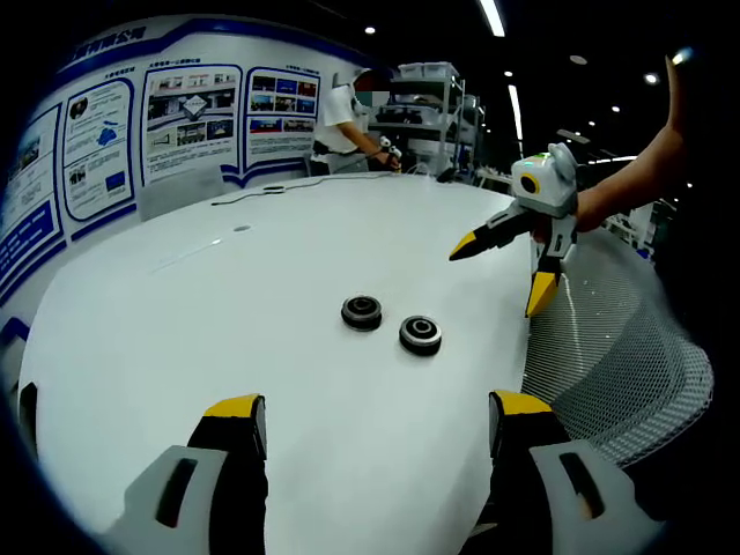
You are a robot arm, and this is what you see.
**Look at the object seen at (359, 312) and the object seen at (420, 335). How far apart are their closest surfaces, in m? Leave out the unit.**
0.026

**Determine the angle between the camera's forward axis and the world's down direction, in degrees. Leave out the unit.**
60

